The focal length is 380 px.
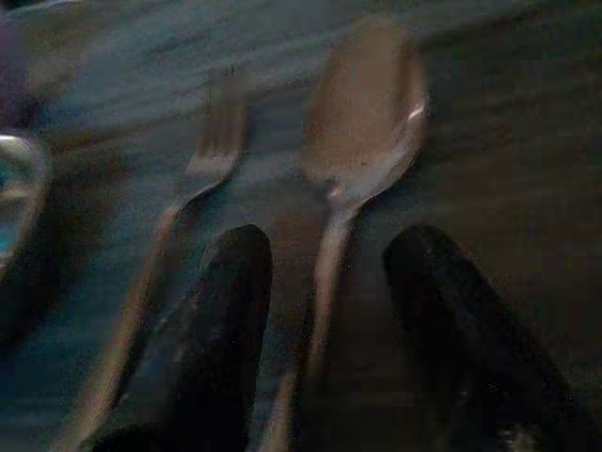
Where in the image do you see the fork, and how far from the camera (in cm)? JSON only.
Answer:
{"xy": [212, 141], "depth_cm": 16.3}

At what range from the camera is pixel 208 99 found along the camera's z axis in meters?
0.19

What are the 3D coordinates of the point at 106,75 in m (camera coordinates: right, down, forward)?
(-0.126, -0.096, 0.247)

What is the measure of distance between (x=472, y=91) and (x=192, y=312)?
0.12 m

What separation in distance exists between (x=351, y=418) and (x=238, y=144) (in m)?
0.11

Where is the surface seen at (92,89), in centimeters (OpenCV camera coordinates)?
(-13.3, -8.5, 24.2)

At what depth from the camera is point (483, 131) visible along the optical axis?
0.12 metres

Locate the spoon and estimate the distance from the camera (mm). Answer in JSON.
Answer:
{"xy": [363, 114], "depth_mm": 123}

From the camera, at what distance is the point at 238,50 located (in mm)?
207

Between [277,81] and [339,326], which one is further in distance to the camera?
[277,81]

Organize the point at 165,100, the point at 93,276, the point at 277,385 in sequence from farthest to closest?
the point at 165,100 > the point at 93,276 > the point at 277,385

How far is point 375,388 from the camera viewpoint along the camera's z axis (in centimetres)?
8.5

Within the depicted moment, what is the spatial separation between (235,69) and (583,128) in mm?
153

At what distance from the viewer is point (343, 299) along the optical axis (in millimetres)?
100

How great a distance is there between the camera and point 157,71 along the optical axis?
0.745ft

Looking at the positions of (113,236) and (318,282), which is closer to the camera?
(318,282)

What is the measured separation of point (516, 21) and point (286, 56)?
0.10 metres

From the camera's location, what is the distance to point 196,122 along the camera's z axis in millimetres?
177

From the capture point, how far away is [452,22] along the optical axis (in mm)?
161
